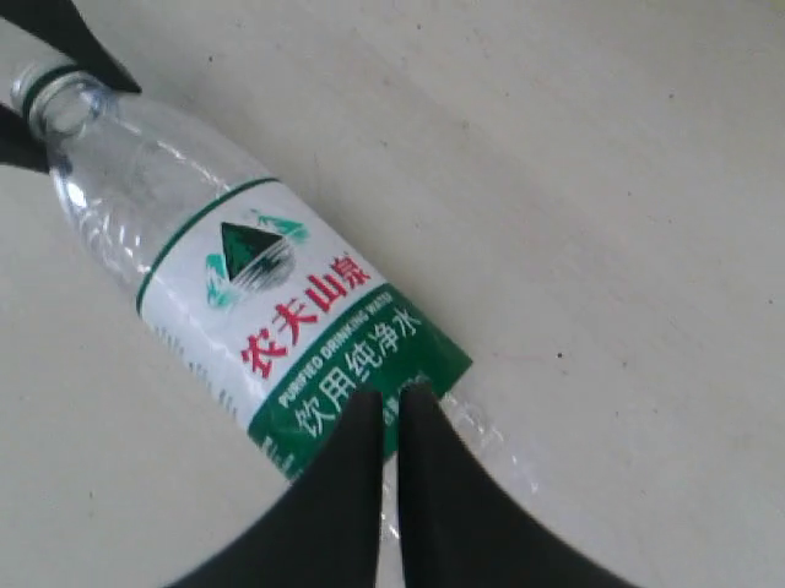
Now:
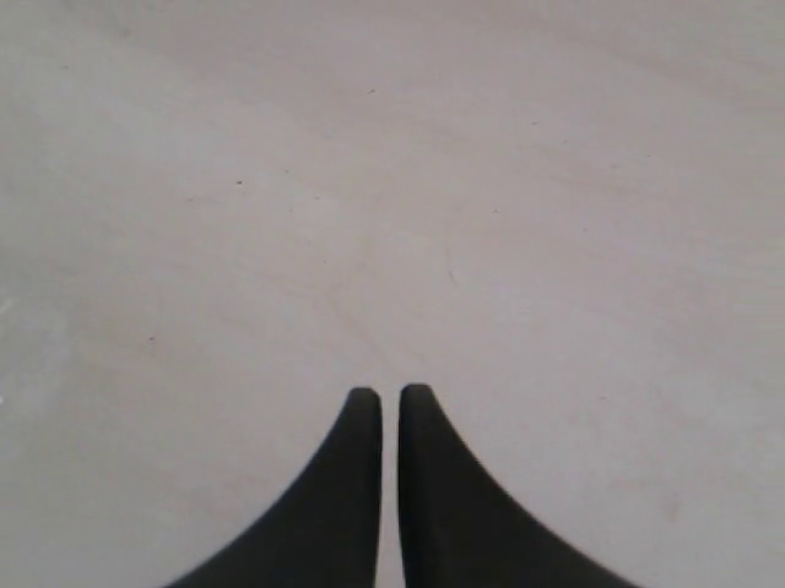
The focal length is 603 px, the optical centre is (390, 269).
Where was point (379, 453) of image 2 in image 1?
on the gripper
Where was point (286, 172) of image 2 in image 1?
[627, 360]
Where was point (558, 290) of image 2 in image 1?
out of view
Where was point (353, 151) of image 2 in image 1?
[725, 365]
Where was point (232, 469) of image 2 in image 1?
out of view
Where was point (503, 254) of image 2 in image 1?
out of view
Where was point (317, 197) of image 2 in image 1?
[658, 405]
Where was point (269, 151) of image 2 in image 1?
[613, 327]
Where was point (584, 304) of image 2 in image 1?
out of view
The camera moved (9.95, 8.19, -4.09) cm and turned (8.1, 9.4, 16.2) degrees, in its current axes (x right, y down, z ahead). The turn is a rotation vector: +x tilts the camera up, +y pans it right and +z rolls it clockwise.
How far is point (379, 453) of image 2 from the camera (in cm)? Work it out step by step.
Match in image 1: it moves with the camera, so can't triangulate
Depth ≈ 9.2 cm
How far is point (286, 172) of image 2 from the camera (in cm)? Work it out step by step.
Match in image 1: (627, 360)
Lens distortion: small
Corrected for the turn = (627, 360) rotated by (-8.1, -9.4, -16.2) degrees = (551, 386)
Shift in x = 551 - 286 = 265 px
Pixels from centre = 551 - 390 = 161 px
Depth = (focal length * move right - pixels from centre * move ahead) / shift = (603 * 9.95 - 161 * (-4.09)) / 265 = (5999.85 - (-658.49)) / 265 = 6658.34 / 265 = 25.1 cm
